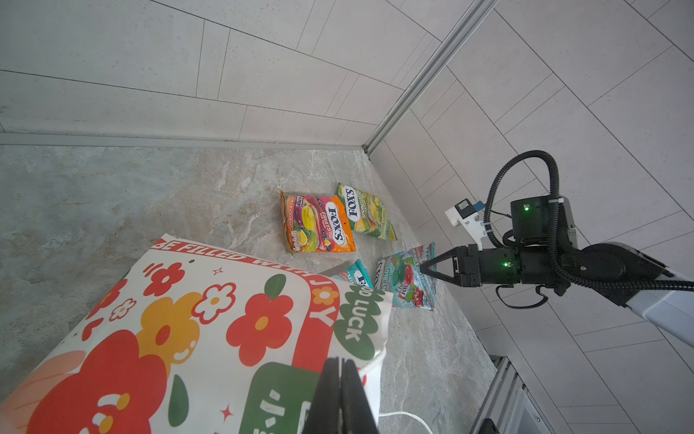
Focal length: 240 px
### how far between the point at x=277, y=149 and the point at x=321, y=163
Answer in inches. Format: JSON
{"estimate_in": 4.9}

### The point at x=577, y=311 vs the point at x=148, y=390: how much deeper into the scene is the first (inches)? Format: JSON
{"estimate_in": 15.3}

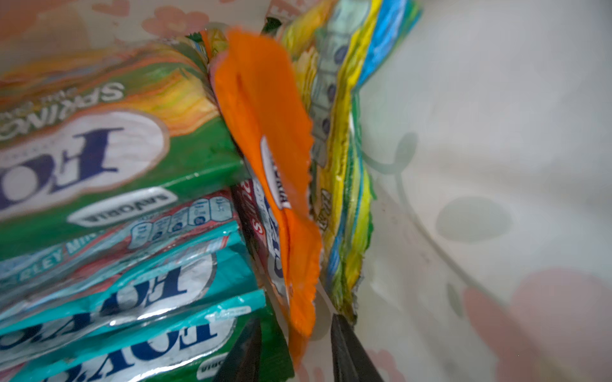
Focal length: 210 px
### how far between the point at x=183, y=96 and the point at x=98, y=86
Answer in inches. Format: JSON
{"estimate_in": 1.3}

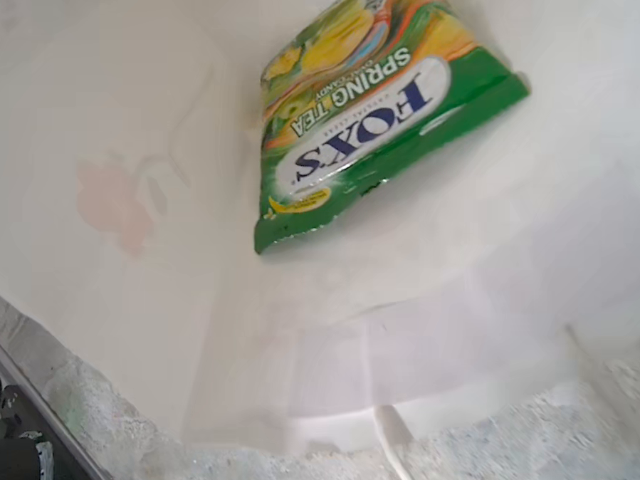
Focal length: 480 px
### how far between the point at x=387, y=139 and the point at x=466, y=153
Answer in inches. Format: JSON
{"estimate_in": 1.4}

